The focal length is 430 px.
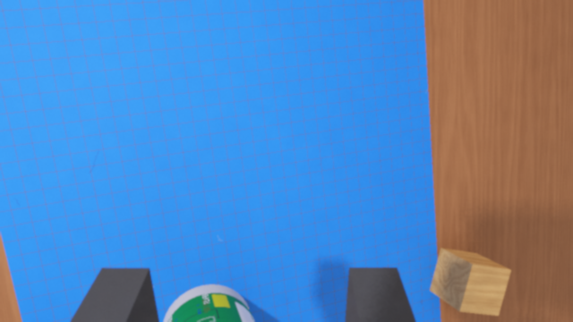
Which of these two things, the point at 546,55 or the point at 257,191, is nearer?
the point at 257,191

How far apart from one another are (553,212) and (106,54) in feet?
1.38

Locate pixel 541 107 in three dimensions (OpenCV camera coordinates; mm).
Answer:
(236, -49, 393)

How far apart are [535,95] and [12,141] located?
42.4 centimetres

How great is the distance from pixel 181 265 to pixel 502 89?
0.31m

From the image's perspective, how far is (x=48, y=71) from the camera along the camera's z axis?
0.900 feet

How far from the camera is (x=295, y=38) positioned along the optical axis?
31.7 centimetres

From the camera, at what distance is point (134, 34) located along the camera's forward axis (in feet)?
0.94

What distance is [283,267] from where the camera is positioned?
341mm

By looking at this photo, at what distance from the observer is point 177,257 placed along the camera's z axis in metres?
0.32

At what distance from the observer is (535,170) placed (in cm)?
40.2

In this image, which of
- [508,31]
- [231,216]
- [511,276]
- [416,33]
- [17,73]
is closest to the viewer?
[17,73]

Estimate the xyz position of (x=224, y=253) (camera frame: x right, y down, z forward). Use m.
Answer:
(-0.048, 0.071, 0.325)

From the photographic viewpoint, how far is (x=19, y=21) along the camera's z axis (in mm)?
266

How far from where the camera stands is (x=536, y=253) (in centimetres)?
41.6

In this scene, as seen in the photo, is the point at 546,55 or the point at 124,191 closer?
the point at 124,191

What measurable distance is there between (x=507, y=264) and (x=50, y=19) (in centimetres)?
43.1
